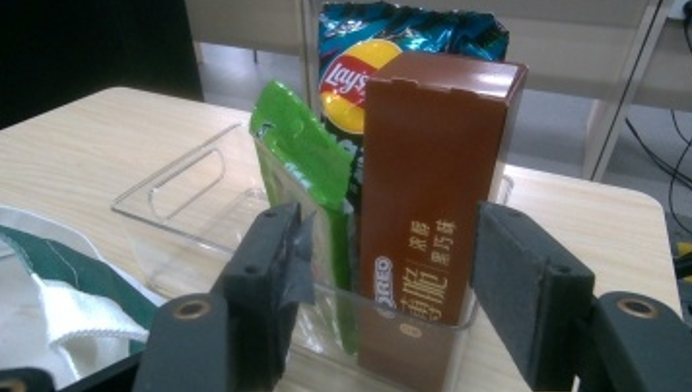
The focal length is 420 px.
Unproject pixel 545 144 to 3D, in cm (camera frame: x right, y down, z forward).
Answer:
(85.1, -21.9, 179.8)

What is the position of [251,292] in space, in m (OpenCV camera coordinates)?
(-0.016, 0.016, 0.071)

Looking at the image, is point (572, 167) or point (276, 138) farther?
point (572, 167)

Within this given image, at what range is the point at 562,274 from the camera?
2.70 inches

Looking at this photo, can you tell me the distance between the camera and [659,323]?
0.061m

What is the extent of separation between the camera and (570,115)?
6.620 ft

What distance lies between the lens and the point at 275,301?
74 mm

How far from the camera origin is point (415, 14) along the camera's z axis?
0.241 meters

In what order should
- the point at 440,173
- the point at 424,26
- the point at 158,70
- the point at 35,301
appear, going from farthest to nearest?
the point at 158,70 > the point at 35,301 > the point at 424,26 > the point at 440,173

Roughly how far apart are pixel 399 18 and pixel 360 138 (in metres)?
0.074

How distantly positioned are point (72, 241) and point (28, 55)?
4.178 feet

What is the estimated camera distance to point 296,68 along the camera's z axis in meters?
2.598

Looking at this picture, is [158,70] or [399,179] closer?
[399,179]

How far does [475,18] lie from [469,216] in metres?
0.099

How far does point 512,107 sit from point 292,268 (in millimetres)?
114

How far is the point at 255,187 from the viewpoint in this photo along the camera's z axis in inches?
17.75

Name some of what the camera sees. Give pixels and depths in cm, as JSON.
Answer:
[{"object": "brown Oreo box", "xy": [438, 214], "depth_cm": 17.8}]

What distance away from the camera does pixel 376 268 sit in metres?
0.211
